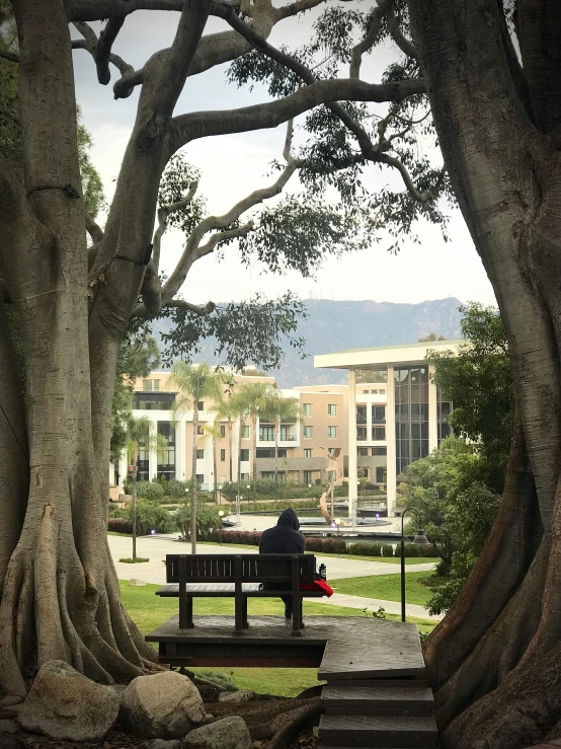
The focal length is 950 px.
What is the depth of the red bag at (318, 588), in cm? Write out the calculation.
Edges: (300, 584), (333, 592)
Real size ≈ 29.7 cm
Size in the image = sqrt((333 - 300)^2 + (592 - 584)^2) = 34 px
Distance from the camera = focal length * real size / size in the image = 950 * 29.7 / 34 = 829.9 cm
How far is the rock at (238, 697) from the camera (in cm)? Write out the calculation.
Edges: (218, 699), (255, 694)
Real size ≈ 32.7 cm
Size in the image = sqrt((255 - 218)^2 + (699 - 694)^2) = 37 px
Distance from the camera = focal length * real size / size in the image = 950 * 32.7 / 37 = 839.6 cm
